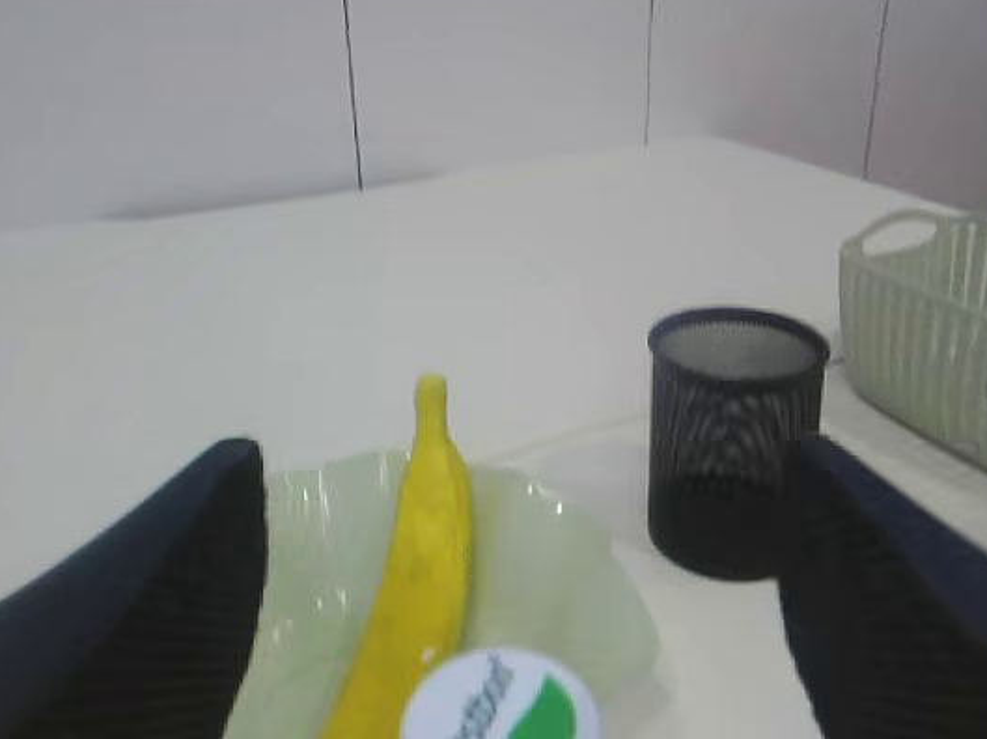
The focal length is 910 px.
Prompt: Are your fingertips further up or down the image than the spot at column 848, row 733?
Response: The fingertips are further up in the image.

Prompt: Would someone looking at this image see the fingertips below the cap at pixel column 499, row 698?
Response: No.

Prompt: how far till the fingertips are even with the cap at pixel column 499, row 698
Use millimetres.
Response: It's 12 mm.

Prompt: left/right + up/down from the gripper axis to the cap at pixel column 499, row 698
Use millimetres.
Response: You'd move 3 mm left and 46 mm down.

